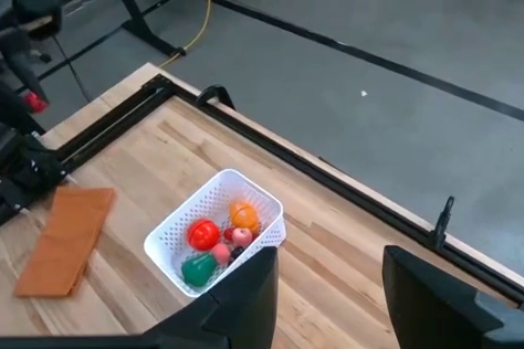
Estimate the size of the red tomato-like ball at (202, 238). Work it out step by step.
Actual span ≈ 5.2 cm
Endpoints: (202, 219), (202, 250)
Apparent span = 250 - 219 = 31 px
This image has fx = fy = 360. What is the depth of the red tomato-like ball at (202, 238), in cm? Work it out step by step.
Distance from the camera = focal length · actual span / apparent span = 360 · 5.2 / 31 = 60.4 cm
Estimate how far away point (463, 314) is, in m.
0.06
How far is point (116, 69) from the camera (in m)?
2.56
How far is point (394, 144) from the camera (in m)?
1.85
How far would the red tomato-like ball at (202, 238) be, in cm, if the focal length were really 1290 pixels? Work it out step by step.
Distance from the camera = focal length · actual span / apparent span = 1290 · 5.2 / 31 = 216.4 cm
